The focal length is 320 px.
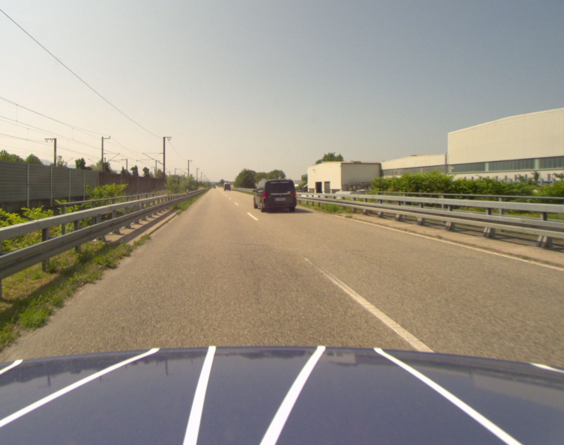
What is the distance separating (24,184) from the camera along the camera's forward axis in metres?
14.3

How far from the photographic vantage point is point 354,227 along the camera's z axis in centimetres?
1421

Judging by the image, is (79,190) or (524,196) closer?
(524,196)

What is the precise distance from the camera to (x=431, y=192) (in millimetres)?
17808

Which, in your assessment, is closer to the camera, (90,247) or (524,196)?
(90,247)

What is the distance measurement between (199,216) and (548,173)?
4498cm

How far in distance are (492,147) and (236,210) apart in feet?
141

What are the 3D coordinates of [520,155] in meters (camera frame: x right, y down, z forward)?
(29.07, -8.94, 47.95)

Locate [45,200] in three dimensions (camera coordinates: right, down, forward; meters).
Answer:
(-13.92, -1.13, 16.42)

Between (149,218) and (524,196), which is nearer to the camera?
(149,218)

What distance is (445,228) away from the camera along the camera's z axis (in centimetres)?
1044

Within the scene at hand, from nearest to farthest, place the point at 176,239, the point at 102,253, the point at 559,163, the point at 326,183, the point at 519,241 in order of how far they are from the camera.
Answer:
1. the point at 102,253
2. the point at 519,241
3. the point at 176,239
4. the point at 559,163
5. the point at 326,183

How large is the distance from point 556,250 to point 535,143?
154ft

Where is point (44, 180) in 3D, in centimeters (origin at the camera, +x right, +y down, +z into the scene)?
(-1391, -234, 1623)

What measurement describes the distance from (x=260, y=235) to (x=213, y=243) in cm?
262

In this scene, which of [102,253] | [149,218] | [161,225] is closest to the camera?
[102,253]

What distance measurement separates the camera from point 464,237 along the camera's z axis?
36.4 feet

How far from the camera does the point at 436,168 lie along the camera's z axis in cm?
6164

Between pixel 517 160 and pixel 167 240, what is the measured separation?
5145cm

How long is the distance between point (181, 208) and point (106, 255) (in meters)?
13.6

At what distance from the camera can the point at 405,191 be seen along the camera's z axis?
1831 centimetres

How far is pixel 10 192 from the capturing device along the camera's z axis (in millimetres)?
13221

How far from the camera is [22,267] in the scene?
3887 millimetres
